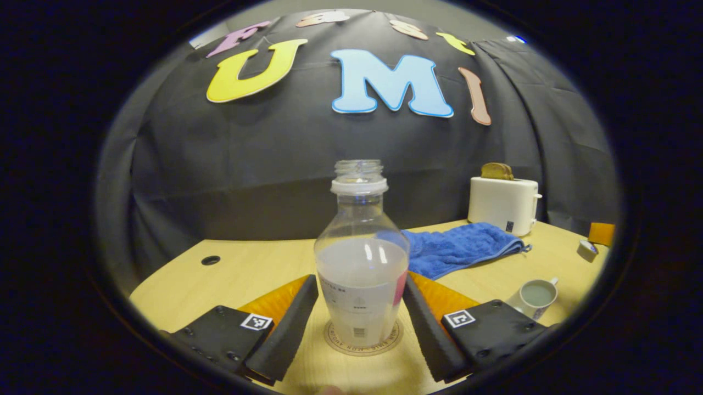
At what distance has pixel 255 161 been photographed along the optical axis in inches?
16.23

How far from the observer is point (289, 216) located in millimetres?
446

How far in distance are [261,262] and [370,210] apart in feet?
1.12

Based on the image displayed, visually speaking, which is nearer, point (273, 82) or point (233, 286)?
point (233, 286)

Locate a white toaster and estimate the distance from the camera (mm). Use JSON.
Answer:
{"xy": [502, 204], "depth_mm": 363}

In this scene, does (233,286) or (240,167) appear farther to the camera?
(240,167)

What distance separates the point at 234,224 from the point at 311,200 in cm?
25.3

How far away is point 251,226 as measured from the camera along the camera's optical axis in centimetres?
43.8

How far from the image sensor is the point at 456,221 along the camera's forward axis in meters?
0.51

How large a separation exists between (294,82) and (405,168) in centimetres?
44.0

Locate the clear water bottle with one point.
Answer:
[361, 274]

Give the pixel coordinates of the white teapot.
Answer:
(533, 296)

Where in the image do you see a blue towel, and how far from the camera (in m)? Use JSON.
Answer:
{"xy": [458, 249], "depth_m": 0.291}

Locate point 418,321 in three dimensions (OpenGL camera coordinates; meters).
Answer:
(0.040, -0.084, -0.077)

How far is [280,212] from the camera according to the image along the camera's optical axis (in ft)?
1.45

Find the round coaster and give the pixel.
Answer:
(362, 351)

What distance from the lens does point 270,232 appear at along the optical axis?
44.7 cm

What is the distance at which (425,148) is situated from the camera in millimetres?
458

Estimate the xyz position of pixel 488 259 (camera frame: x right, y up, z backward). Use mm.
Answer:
(282, -141, -260)

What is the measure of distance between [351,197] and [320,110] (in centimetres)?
42.3

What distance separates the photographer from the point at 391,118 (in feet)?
1.43

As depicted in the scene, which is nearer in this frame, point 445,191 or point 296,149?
point 296,149
